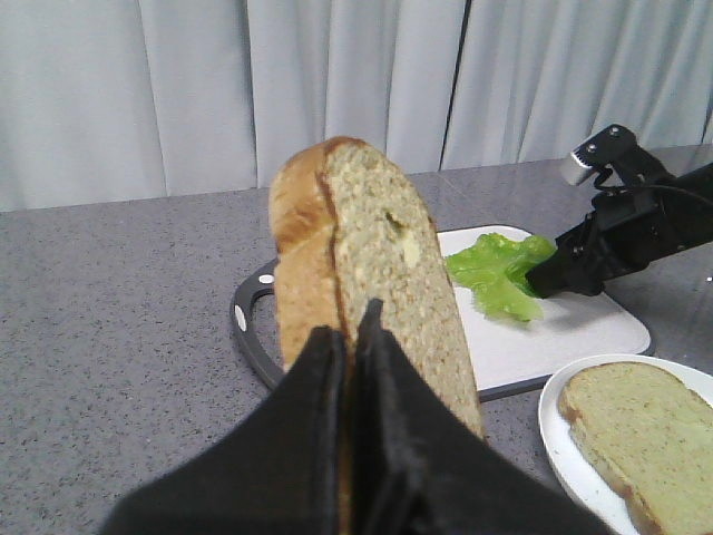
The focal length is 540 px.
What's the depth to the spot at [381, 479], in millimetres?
75 mm
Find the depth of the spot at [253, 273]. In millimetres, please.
545 mm
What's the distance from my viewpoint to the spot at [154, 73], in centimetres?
62.1 cm
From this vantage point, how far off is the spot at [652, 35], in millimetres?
833 mm
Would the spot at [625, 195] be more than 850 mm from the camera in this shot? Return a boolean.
false
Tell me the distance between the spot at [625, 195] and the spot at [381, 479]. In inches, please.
17.5 in
